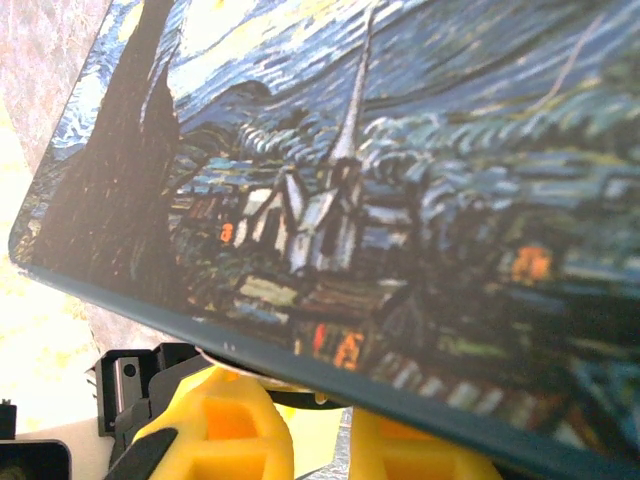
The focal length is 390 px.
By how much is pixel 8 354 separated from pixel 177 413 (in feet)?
2.052

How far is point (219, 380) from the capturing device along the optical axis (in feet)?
0.244

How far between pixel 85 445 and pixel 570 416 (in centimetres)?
16.8

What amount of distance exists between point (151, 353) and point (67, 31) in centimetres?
26.5

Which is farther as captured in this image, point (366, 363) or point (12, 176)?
point (12, 176)

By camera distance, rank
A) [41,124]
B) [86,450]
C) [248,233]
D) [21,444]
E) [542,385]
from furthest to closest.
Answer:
[41,124] > [86,450] > [21,444] > [248,233] > [542,385]

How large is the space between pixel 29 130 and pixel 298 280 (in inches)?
18.77

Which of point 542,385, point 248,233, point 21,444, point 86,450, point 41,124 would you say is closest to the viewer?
point 542,385

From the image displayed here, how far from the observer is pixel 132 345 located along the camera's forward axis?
0.444 m

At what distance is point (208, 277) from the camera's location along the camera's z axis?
0.233ft

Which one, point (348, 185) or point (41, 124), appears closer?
point (348, 185)

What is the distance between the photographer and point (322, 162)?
0.213 ft

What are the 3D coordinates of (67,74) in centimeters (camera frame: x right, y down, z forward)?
(-21.3, -13.5, 32.1)

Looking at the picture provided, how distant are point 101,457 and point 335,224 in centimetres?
15.4

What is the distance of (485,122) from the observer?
53 millimetres

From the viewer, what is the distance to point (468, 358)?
0.049 meters

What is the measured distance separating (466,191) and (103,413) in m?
0.171

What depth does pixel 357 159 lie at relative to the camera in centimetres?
6.2

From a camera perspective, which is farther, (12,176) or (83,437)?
(12,176)

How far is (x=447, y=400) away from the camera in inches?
1.94

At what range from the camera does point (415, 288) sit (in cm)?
5.3

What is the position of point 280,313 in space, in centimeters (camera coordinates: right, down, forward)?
(-0.7, 1.2, 6.2)

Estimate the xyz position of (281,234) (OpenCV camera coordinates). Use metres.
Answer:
(-0.007, 0.000, 0.065)
